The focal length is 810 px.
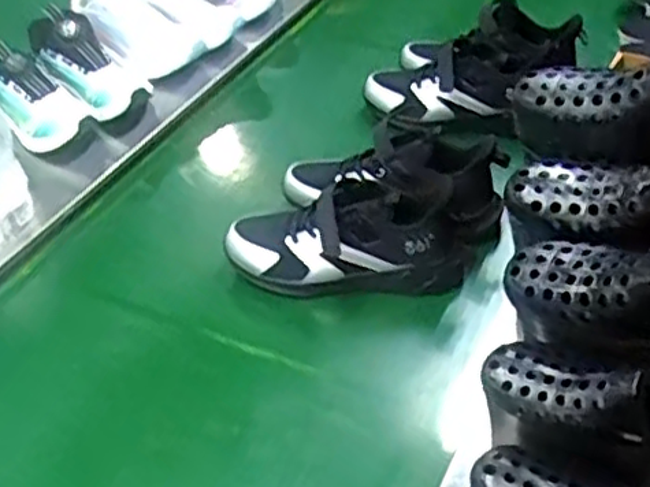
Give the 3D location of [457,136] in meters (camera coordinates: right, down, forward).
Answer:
(0.178, -0.144, 1.084)

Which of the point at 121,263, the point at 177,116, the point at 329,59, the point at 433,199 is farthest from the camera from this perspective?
the point at 329,59

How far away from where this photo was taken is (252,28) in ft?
4.303

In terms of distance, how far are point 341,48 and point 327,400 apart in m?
0.755

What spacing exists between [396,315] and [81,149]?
49.2cm

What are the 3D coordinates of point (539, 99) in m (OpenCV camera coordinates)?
(0.187, -0.126, 0.699)

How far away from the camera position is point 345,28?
1.404 metres

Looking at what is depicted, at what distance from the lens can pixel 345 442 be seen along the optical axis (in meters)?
0.748

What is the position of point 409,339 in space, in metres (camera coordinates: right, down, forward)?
(0.092, 0.105, 0.877)

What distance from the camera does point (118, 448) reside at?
76.2 cm

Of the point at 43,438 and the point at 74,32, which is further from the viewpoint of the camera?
the point at 74,32

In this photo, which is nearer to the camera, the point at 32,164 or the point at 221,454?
the point at 221,454

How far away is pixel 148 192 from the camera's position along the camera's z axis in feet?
3.531

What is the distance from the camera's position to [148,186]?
108.6 centimetres

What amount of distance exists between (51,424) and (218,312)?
0.200 m

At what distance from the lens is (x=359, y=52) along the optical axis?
4.362 ft

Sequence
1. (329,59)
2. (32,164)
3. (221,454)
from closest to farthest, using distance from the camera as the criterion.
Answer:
(221,454), (32,164), (329,59)

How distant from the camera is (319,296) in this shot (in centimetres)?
88.3

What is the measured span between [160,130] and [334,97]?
0.875 feet

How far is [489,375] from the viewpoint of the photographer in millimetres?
614

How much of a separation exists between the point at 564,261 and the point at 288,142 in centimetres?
67.4

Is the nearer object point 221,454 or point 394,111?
point 221,454

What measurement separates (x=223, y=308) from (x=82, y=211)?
1.020 feet
